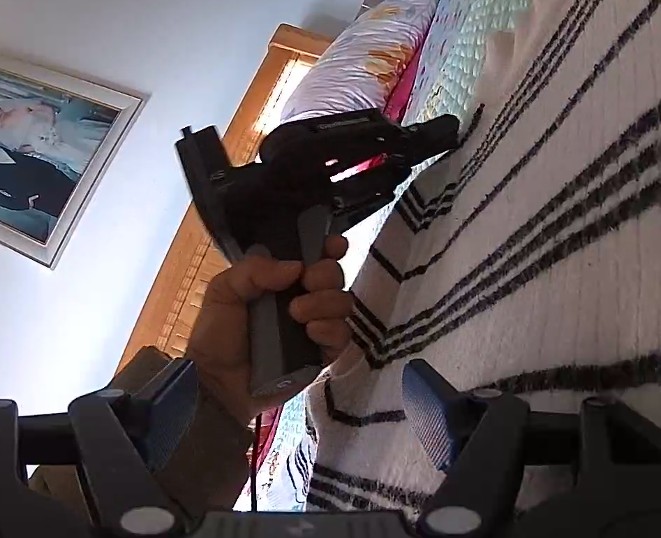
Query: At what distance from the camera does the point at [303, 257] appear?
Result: Its depth is about 322 mm.
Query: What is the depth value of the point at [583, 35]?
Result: It's about 158 mm away.
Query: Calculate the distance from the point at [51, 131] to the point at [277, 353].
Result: 1874 mm
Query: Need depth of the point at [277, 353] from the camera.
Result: 295 mm.
